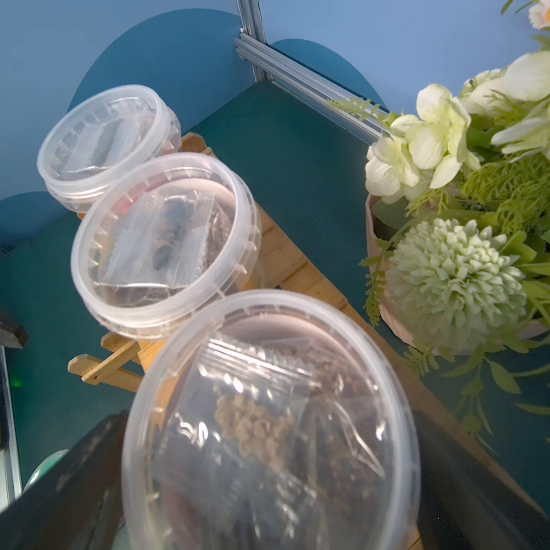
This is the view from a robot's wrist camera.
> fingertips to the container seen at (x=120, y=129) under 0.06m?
no
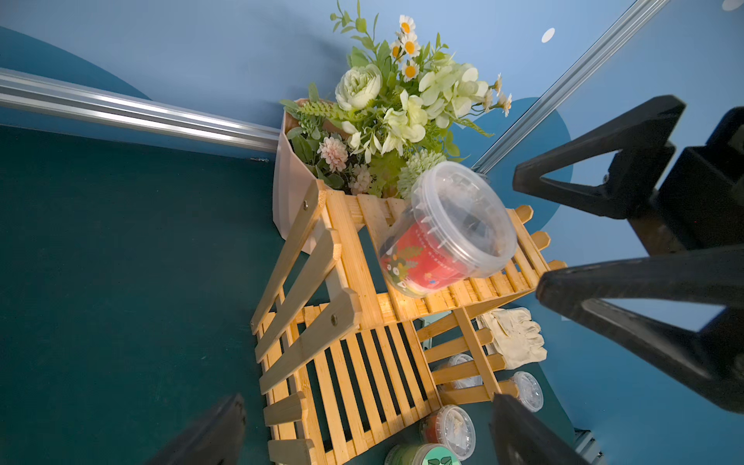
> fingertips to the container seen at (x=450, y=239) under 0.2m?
yes
